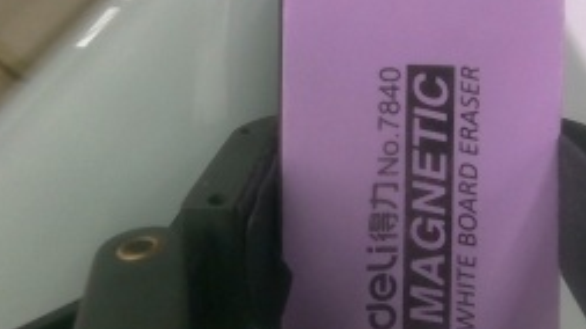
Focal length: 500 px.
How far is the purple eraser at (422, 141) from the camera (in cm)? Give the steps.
True span ≈ 4.6 cm
Edge pixels: (281, 139), (554, 143)
Apparent span = √((554 − 281)² + (143 − 139)²) = 273 px
Distance = focal length × true span ÷ apparent span = 500 × 4.6 ÷ 273 = 8.4 cm
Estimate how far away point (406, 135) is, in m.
0.082
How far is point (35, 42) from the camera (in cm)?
135.3
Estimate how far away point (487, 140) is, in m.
0.084
